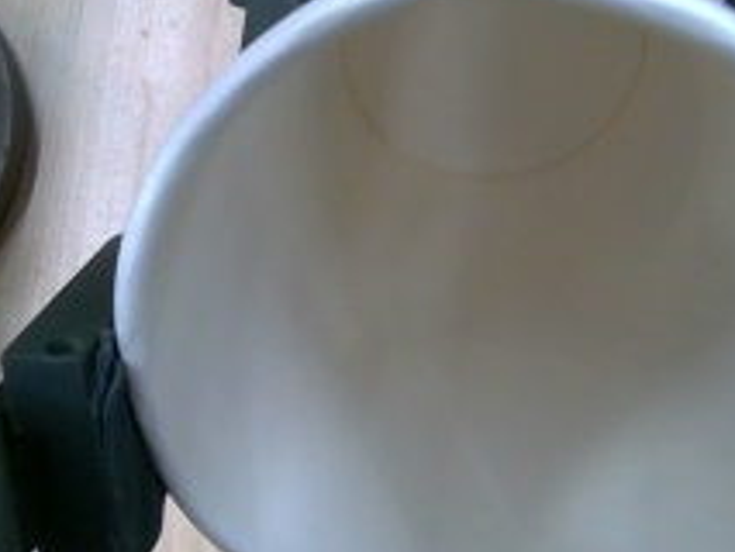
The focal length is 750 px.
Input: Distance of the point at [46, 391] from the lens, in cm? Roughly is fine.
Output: 7
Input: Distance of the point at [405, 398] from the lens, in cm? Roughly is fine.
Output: 10
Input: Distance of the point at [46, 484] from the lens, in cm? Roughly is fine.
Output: 7
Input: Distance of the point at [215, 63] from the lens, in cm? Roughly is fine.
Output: 20
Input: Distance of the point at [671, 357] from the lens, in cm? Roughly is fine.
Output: 9
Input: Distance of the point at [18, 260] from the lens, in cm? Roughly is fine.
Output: 19
